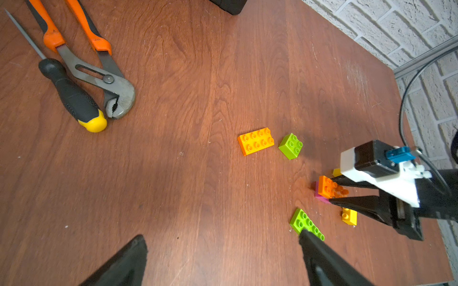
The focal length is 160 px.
What left-right shift would put the TCP in line with the small lime green brick at <290, 147>?
A: left 4.6 in B: right 4.6 in
Answer: B
What left-right shift would put the TCP in line with the black screwdriver?
A: left 6.1 in B: right 6.1 in
Answer: A
The small lime green brick at <290, 147> — how far ahead of the fingertips along the approach axis?
A: 7.7 in B: 3.7 in C: 0.8 in D: 1.8 in
Answer: A
Project the fingertip-to-black screwdriver vector onto the approach axis: how long is it?
A: 1.0 in B: 4.4 in C: 8.9 in D: 2.1 in
Answer: B
